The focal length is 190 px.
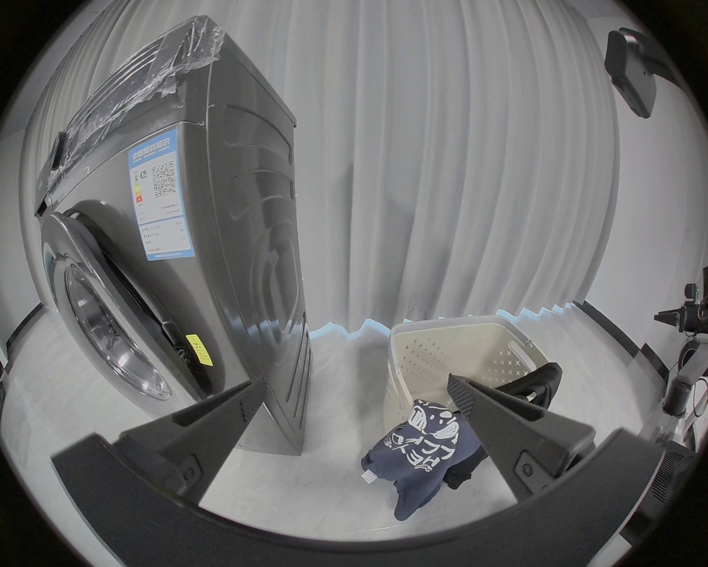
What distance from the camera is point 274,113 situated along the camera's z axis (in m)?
0.253

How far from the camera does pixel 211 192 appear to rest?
0.460 feet

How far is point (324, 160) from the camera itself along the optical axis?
2.023ft

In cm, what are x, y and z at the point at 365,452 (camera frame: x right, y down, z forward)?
(3.6, 50.1, 45.2)

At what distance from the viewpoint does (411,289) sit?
86.8 cm

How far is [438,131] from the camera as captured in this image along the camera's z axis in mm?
560

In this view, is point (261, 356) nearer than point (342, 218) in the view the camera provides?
Yes

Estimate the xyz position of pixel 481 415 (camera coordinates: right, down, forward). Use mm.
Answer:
(56, 59, 65)

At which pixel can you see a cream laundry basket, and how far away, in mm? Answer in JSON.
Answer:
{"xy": [456, 350], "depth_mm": 521}

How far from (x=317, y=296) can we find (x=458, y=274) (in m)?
0.668

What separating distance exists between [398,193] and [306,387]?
761 mm

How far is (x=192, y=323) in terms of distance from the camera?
6.89 inches

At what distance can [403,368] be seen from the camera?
0.528 m

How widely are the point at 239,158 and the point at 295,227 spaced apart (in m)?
0.304

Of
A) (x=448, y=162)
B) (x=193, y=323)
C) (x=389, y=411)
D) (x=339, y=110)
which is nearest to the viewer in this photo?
(x=193, y=323)

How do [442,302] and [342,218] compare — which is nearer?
[342,218]

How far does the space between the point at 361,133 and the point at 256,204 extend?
490 millimetres

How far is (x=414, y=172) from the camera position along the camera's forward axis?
599 mm

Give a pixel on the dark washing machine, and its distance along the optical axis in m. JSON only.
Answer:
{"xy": [213, 244], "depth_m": 0.155}

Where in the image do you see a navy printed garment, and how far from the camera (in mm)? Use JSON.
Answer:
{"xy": [421, 447], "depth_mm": 247}
